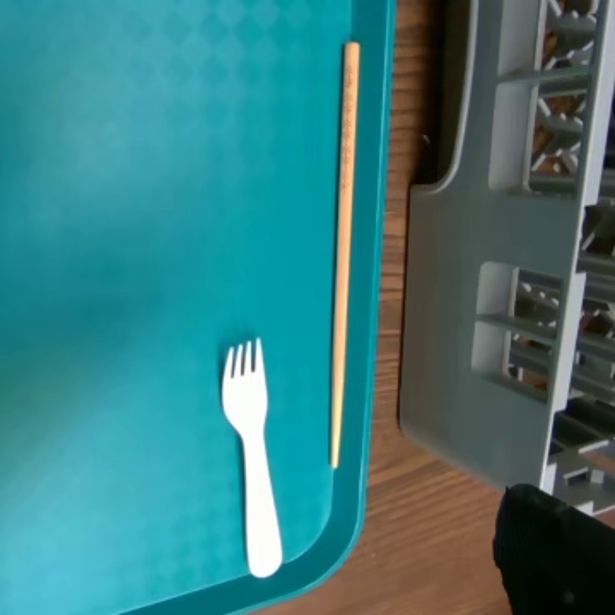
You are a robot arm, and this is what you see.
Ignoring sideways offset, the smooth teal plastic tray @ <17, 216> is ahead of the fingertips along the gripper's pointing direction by 6.5 inches.
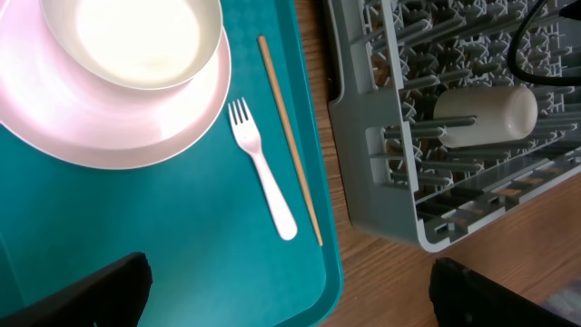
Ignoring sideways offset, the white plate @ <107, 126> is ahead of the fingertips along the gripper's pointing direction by 6.6 inches.
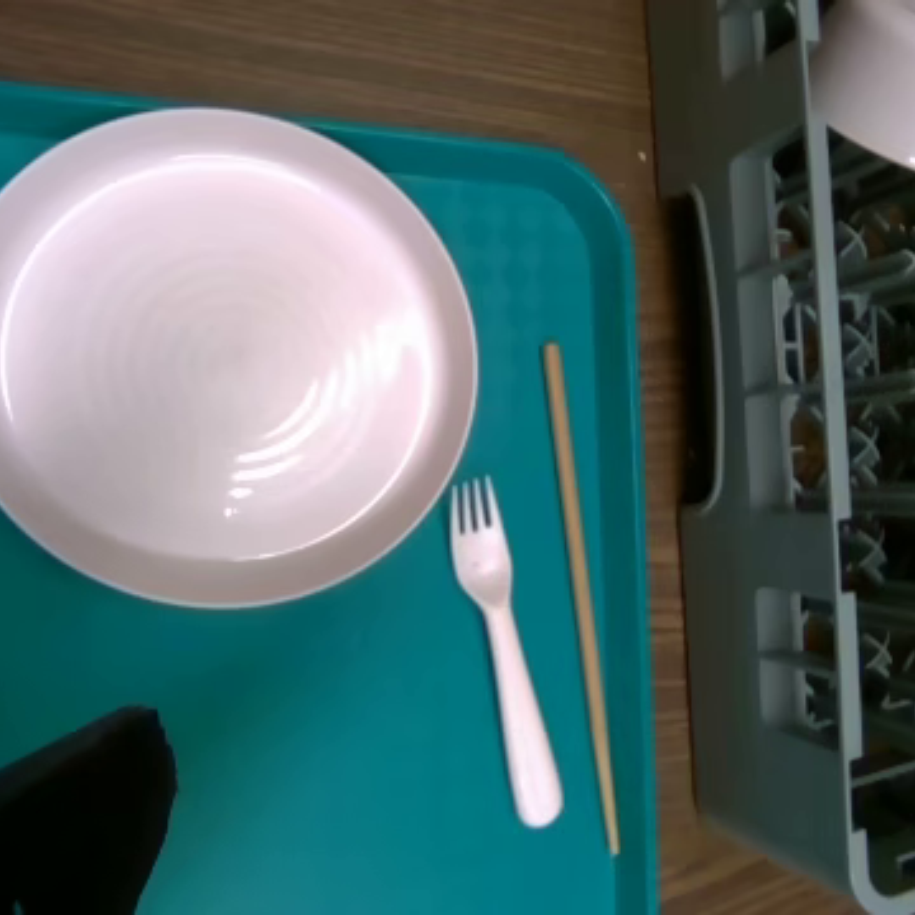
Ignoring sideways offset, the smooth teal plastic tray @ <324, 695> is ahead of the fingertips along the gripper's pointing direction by 7.5 inches.
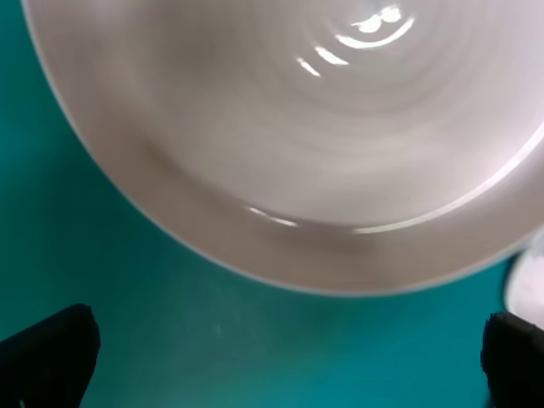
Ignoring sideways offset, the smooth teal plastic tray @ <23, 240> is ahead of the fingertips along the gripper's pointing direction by 1.8 inches.
